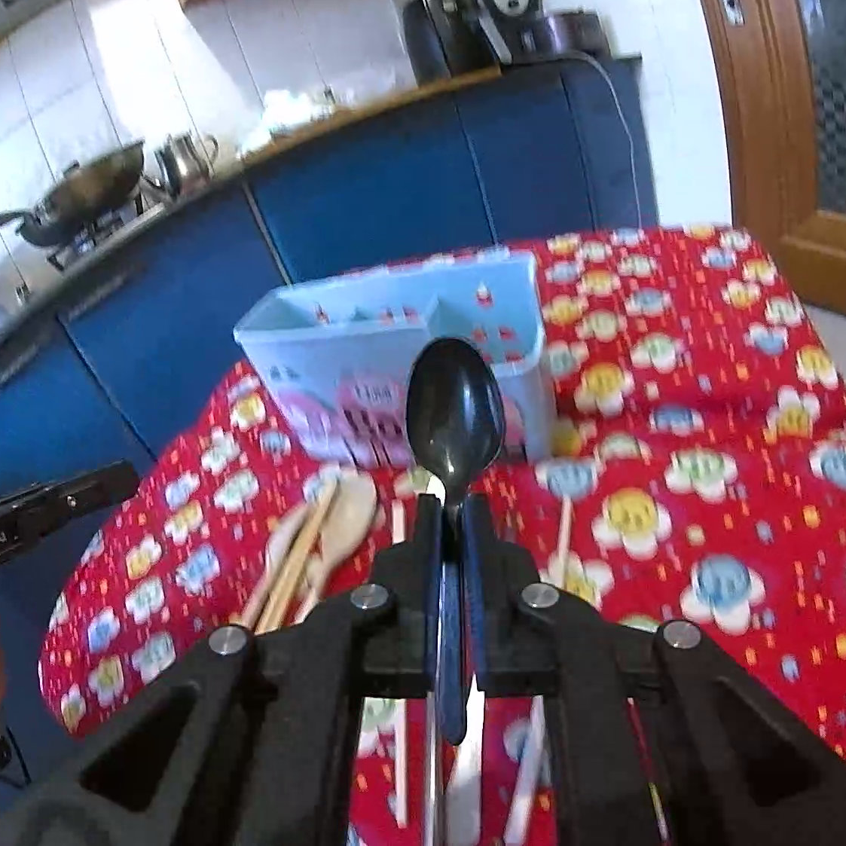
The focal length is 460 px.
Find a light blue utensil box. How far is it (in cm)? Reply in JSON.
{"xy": [331, 347], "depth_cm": 25.3}
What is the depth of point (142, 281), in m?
0.61
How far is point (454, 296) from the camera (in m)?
0.28
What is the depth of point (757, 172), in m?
1.02
